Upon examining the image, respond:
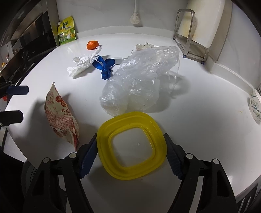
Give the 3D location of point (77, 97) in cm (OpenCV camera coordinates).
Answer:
(-9.6, -2.6, 16.0)

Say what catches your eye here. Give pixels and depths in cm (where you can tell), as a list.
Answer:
- crumpled clear plastic bag (138, 82)
- blue ribbon (104, 66): 19.2 cm
- yellow plastic lid (132, 146): 11.7 cm

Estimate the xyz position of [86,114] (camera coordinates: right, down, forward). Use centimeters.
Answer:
(-6.7, 0.3, 14.1)

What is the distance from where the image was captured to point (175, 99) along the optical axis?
156 mm

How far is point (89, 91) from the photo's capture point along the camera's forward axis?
16.7 cm

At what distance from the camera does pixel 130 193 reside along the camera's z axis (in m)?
0.086

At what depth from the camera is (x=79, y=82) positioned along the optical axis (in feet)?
0.598

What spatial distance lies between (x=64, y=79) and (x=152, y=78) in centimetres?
20.2

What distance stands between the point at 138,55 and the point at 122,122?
9.3 centimetres

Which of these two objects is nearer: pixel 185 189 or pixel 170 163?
pixel 185 189

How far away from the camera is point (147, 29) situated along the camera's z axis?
13.83 inches

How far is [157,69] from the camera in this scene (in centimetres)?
11.5

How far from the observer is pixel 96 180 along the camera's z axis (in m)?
0.093

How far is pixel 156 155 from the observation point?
0.105 m

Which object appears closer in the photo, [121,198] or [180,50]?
[121,198]

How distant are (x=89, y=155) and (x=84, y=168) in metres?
0.016

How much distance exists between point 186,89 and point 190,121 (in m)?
0.069

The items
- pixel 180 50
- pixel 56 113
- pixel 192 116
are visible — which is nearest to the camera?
pixel 56 113
